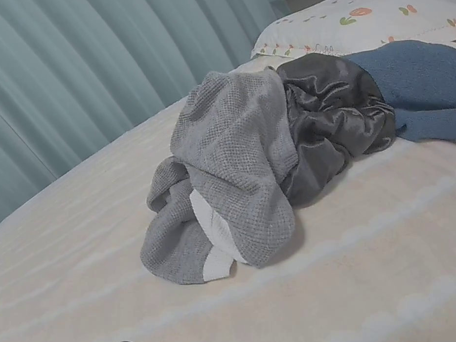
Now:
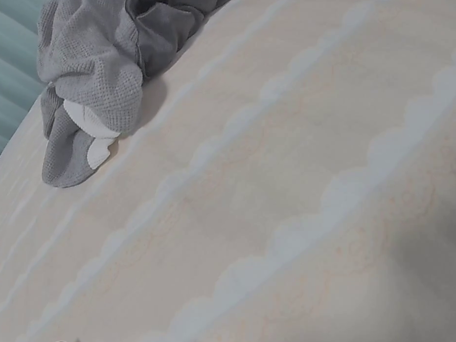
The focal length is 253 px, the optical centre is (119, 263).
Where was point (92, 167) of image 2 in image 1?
[205, 278]
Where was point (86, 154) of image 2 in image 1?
[203, 262]
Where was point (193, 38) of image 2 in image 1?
[336, 180]
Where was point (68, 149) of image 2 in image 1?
[176, 237]
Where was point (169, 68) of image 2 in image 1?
[308, 206]
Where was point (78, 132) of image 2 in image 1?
[191, 225]
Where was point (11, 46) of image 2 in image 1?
[115, 73]
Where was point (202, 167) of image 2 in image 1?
out of view
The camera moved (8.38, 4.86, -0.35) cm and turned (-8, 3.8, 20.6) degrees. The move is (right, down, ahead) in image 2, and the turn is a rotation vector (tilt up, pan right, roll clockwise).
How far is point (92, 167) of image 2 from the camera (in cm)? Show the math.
Same point in image 1: (205, 278)
Lens distortion: small
Corrected for the turn = (205, 278) rotated by (8, -3.8, -20.6) degrees = (181, 215)
Parallax in x = 181 - 92 = 89 px
Pixels from centre = 181 - 119 = 62 px
Depth = (focal length * move right - pixels from centre * move ahead) / parallax = (253 * 8.38 - 62 * (-0.35)) / 89 = (2120.14 - (-21.7)) / 89 = 2141.84 / 89 = 24.1 cm
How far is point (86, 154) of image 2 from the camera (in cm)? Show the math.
Same point in image 1: (203, 262)
Lens distortion: too large to triangulate
Depth ≈ 23.3 cm
